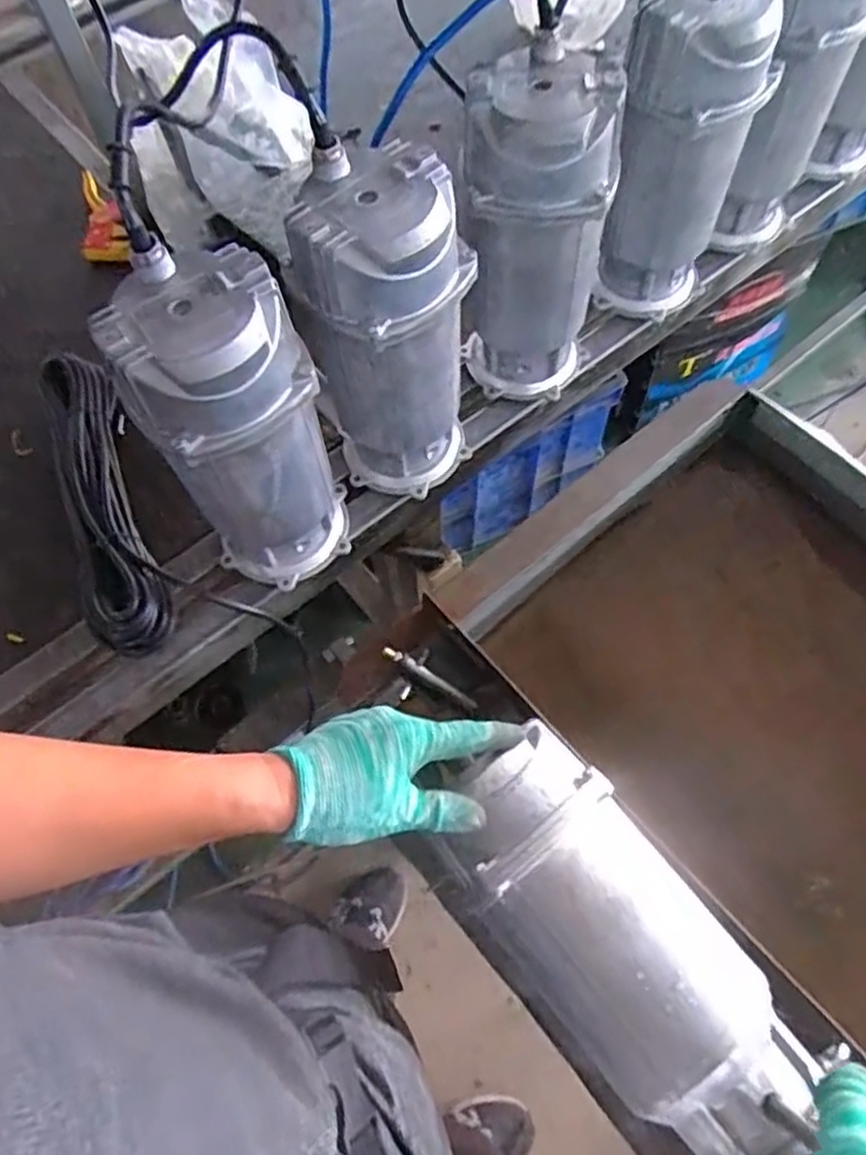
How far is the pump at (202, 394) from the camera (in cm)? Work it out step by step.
Endpoints: (156, 241), (308, 579)
Actual span ≈ 30.4 cm
Span in pixels = √((308 − 156)² + (579 − 241)²) = 371 px
Focal length ≈ 720 px
Depth = focal length × actual span ÷ span in pixels = 720 × 30.4 ÷ 371 = 59.0 cm
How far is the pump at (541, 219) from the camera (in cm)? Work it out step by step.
Endpoints: (536, 42), (501, 397)
Actual span ≈ 33.8 cm
Span in pixels = √((536 − 501)² + (397 − 42)²) = 357 px
Depth = focal length × actual span ÷ span in pixels = 720 × 33.8 ÷ 357 = 68.2 cm
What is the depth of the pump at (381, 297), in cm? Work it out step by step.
Endpoints: (397, 139), (411, 497)
Actual span ≈ 31.2 cm
Span in pixels = √((411 − 397)² + (497 − 139)²) = 358 px
Depth = focal length × actual span ÷ span in pixels = 720 × 31.2 ÷ 358 = 62.7 cm
